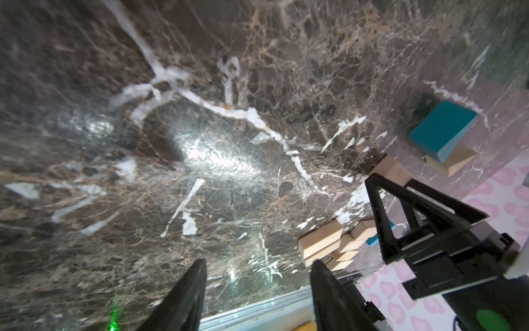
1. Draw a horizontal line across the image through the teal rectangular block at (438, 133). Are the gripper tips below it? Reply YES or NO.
YES.
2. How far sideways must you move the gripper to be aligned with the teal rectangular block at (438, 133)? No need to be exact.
Best guess: 0.17 meters right.
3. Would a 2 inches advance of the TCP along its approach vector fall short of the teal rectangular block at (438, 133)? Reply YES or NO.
YES
